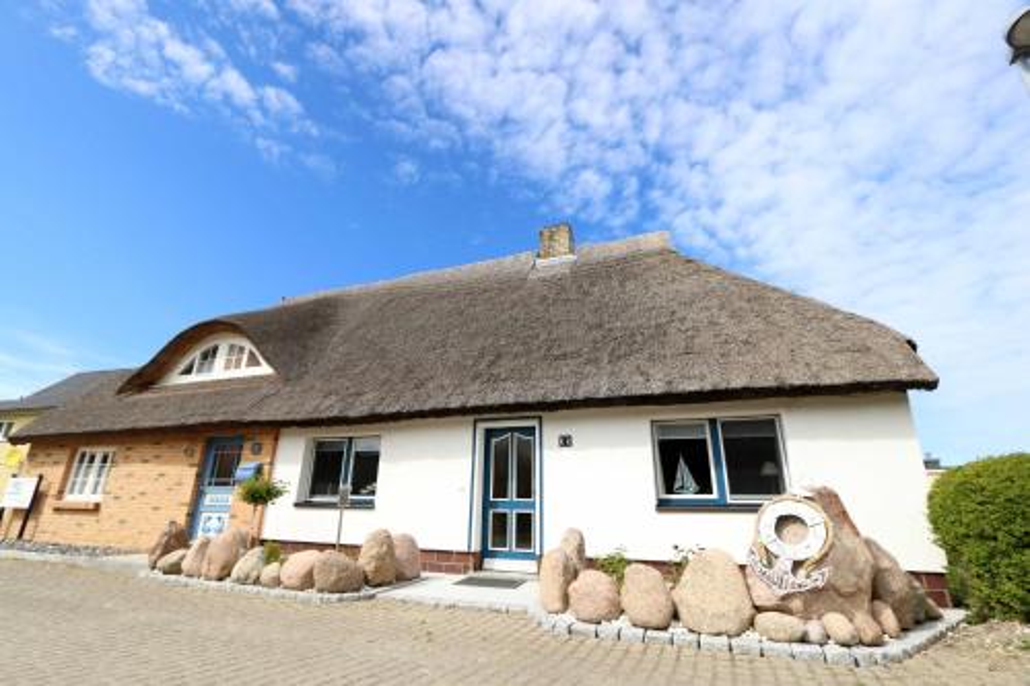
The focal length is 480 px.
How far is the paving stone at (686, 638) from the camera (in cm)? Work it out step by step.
Edges: (669, 631), (699, 635)
True size ≈ 28.9 cm
Size in pixels = sqrt((699 - 669)^2 + (635 - 631)^2) = 30 px
Distance from the camera = focal length * true size / size in pixels = 480 * 28.9 / 30 = 462.4 cm
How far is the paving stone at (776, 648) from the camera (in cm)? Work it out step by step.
Edges: (760, 647), (791, 648)
True size ≈ 27.6 cm
Size in pixels = sqrt((791 - 760)^2 + (648 - 647)^2) = 31 px
Distance from the camera = focal length * true size / size in pixels = 480 * 27.6 / 31 = 427.4 cm
